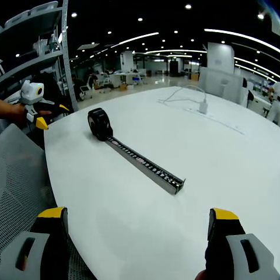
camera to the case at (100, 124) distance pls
12.8 in
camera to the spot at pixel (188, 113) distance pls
16.9 in
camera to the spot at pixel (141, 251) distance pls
4.4 in
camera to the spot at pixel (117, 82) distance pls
162.3 in
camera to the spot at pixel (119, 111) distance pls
19.3 in
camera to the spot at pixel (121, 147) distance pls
11.4 in
